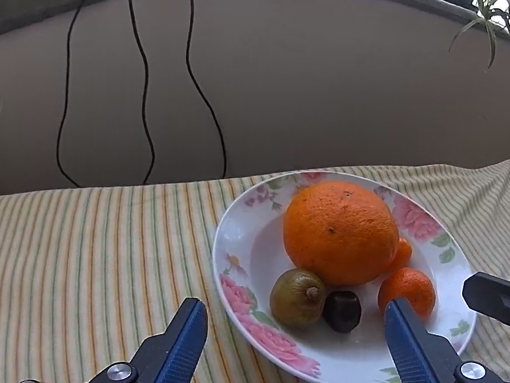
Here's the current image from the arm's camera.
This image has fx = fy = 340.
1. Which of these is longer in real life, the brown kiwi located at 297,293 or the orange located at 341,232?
The orange
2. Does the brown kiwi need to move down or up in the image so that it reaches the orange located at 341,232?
Up
